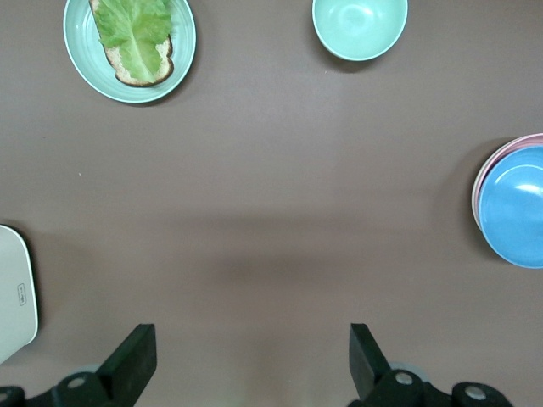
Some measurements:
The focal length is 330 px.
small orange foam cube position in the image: Can't see any small orange foam cube.
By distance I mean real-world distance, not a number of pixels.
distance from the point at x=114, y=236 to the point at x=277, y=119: 13.7 inches.
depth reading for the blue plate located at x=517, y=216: 21.8 inches.
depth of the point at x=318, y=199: 22.0 inches.
